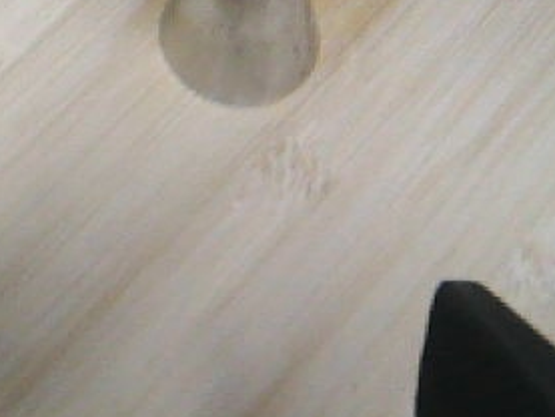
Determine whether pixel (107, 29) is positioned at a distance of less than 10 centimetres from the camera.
no
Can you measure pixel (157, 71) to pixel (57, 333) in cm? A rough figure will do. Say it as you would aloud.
seven centimetres
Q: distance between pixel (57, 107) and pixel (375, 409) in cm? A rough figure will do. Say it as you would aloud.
ten centimetres
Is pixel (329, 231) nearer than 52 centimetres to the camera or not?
yes
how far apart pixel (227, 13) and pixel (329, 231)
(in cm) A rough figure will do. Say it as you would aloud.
six centimetres
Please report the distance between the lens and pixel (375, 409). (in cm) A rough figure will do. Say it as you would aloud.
twenty-three centimetres
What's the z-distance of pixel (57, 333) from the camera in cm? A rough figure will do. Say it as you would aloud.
twenty-two centimetres
